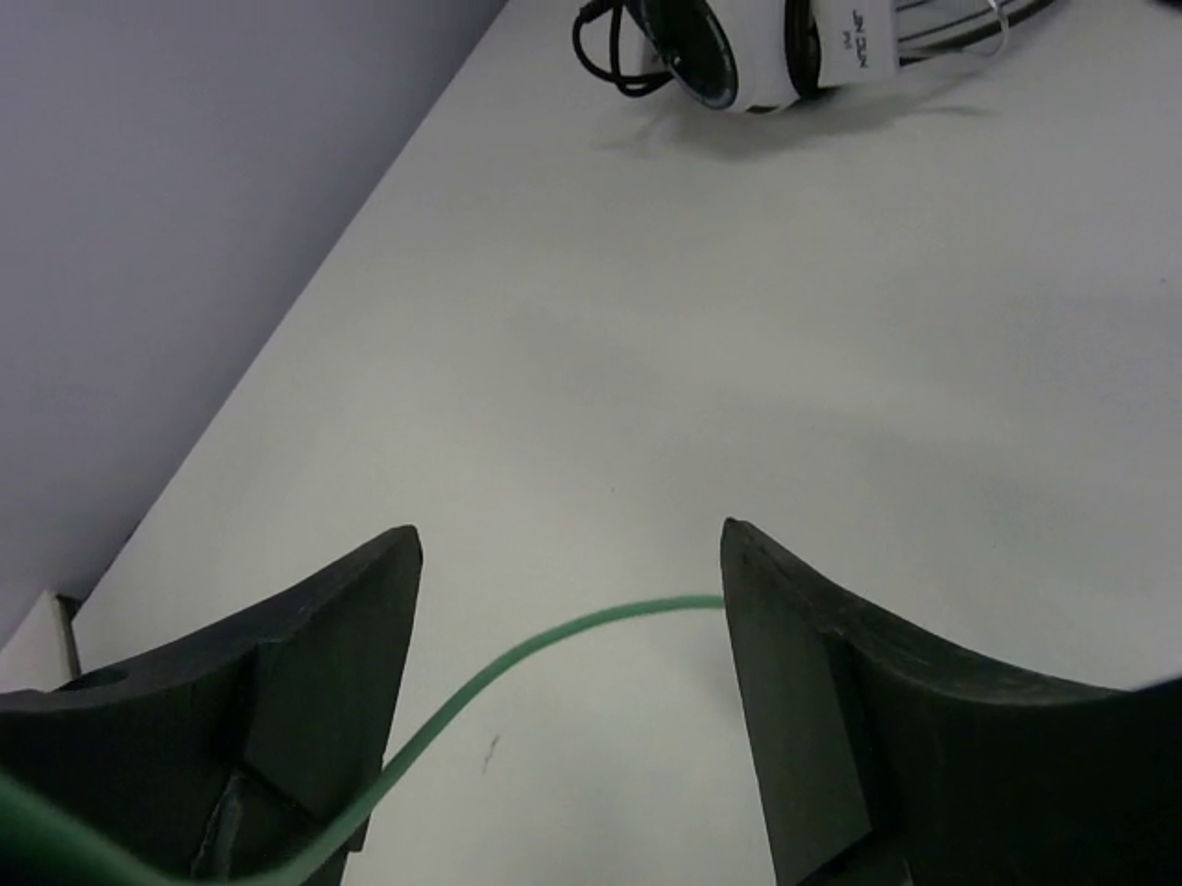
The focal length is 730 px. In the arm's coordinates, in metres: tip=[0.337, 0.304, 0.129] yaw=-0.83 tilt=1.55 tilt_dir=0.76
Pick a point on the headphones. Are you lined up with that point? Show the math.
Headphones: at (748, 56)
Spot straight below the gripper: (777, 689)
Offset right in the picture: about 0.054 m (measured in the arm's xy plane; from this camera angle, the point appears left of the landing spot)
Offset up in the picture: about 0.225 m
Picture right, in the arm's axes = (cos(yaw), sin(yaw)) = (cos(-0.83), sin(-0.83)) = (0.675, -0.738)
Picture up, in the arm's axes = (-sin(yaw), cos(yaw)) = (0.738, 0.675)
Move = offset right * picture right + offset up * picture up = 0.054 * (0.675, -0.738) + 0.225 * (0.738, 0.675) = (0.203, 0.112) m
New position = tip + move = (0.337, 0.304) + (0.203, 0.112) = (0.540, 0.416) m
Length of the move = sqrt(0.203^2 + 0.112^2) = 0.232 m
Lined up (within 0.02 m)? 0.232 >= 0.02, so no
